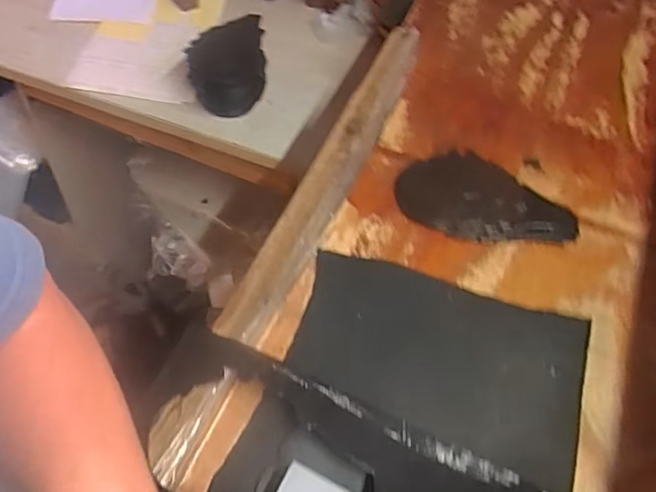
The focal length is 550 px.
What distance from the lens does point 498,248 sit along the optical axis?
1.711 ft

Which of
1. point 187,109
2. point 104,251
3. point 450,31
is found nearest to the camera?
point 450,31

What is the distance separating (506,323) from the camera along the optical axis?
475 mm

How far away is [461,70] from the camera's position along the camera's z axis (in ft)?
2.252

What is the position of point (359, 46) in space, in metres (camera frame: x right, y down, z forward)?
(0.055, -0.363, 1.023)

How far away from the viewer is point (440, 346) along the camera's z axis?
45.6 centimetres

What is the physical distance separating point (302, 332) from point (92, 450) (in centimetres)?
21.7

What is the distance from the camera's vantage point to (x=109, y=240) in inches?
57.72

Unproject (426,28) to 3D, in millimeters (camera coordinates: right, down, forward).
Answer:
(122, -273, 715)

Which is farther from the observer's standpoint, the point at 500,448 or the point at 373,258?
the point at 373,258

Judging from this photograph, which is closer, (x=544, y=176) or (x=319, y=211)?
(x=319, y=211)

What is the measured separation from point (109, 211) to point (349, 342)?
118.8 cm

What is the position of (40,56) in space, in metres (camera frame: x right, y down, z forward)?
(-0.506, -0.335, 0.934)

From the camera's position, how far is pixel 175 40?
0.947 m

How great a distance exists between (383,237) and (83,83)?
63.9 centimetres

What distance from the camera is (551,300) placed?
1.623 ft

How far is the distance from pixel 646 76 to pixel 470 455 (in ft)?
1.787

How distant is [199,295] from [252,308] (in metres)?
0.926

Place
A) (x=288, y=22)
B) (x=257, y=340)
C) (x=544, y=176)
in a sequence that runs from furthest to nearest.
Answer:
(x=288, y=22) > (x=544, y=176) > (x=257, y=340)

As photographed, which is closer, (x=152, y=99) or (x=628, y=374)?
(x=628, y=374)

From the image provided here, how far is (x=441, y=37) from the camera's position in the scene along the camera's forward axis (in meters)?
0.717

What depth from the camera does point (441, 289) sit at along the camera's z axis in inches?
19.26

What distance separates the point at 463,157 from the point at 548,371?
224 mm
